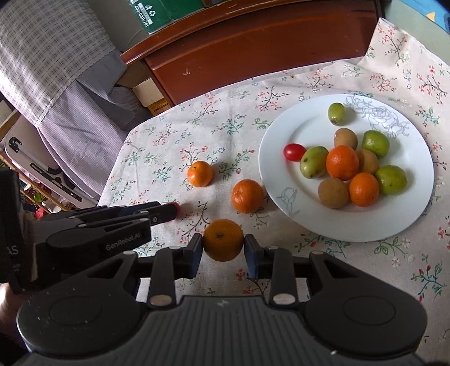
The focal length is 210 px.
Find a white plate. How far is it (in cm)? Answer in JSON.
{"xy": [284, 180], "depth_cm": 20.5}
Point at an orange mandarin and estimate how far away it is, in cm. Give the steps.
Location: (223, 239)
Edge pixels: (223, 219), (223, 261)
Size in the image = 261 - 219 = 42 px
Physical size ≈ 2.9 cm
Distance = focal length × physical size / size in the image = 210 × 2.9 / 42 = 14.5 cm
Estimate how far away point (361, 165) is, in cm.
16.2
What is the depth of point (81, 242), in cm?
11.4
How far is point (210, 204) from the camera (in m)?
0.24
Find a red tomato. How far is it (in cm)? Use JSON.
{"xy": [294, 152], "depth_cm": 21.1}
